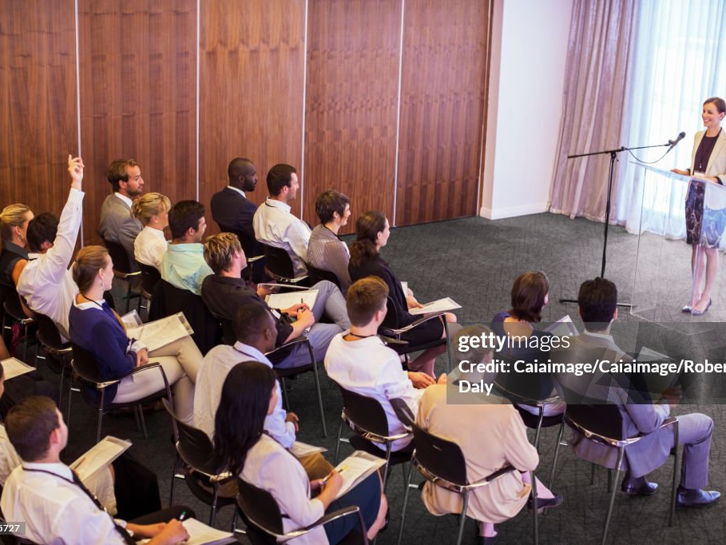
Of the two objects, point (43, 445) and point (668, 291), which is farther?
point (668, 291)

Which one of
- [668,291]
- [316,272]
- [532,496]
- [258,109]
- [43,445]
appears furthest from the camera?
[258,109]

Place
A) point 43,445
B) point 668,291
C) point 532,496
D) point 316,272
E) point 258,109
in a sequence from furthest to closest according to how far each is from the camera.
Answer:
point 258,109 > point 668,291 > point 316,272 > point 532,496 > point 43,445

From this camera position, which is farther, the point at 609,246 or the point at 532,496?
the point at 609,246

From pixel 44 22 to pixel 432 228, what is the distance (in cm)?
421

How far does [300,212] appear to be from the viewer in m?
8.55

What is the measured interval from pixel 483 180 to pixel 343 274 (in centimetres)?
471

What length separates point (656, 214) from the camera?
6.70 metres

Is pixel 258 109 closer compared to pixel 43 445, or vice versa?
pixel 43 445

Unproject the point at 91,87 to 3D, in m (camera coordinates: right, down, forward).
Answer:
(-2.15, -1.46, 7.14)

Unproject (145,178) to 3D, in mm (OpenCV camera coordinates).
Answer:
(-1823, -788, 7566)

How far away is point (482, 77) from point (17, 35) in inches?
181

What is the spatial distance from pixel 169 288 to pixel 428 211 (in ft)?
16.1

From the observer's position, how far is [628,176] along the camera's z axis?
9239 millimetres

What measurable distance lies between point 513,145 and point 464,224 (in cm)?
101

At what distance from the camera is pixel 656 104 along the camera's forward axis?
29.0 feet

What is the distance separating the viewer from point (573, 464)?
469cm

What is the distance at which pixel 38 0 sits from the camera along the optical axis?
6756mm

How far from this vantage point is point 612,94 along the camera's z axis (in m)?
9.16

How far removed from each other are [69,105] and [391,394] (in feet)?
14.7

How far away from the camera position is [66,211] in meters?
4.77

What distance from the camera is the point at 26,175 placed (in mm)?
7046

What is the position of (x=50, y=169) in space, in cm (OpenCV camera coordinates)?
(-247, -82, 714)
